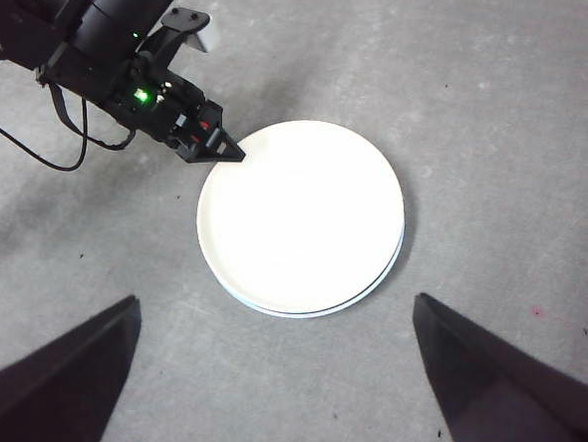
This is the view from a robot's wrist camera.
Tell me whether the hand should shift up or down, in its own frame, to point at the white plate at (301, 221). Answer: Down
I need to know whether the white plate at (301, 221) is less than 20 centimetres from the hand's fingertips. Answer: No
